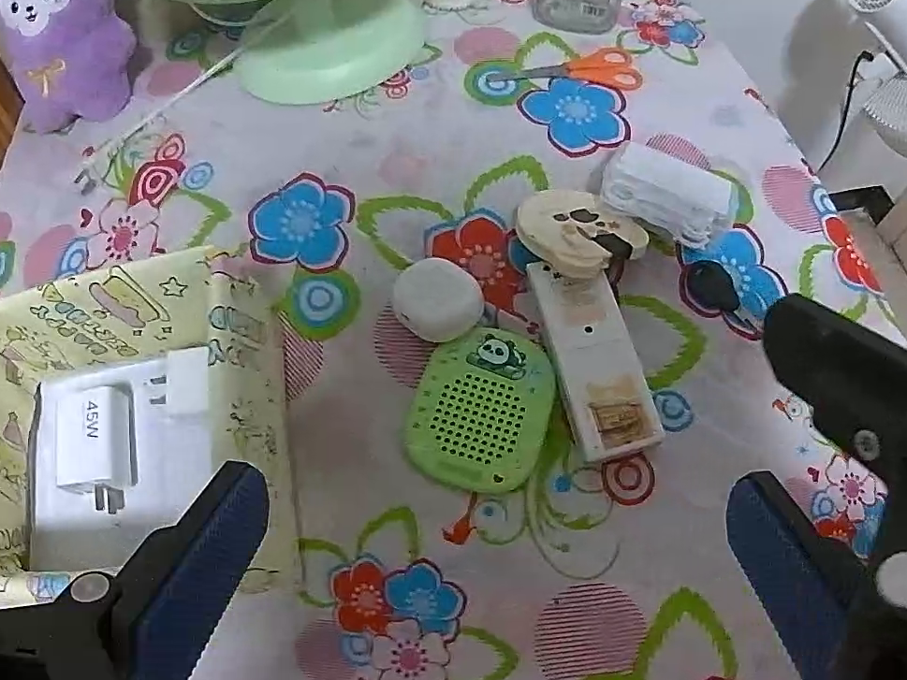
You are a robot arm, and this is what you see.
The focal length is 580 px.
Which way, left or right, should the robot turn its wrist to bring the white remote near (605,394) to the middle of the picture? Format: JSON
=> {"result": "right"}
Is the white remote most distant from the right or left edge of the photo? Format: JSON
=> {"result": "left"}
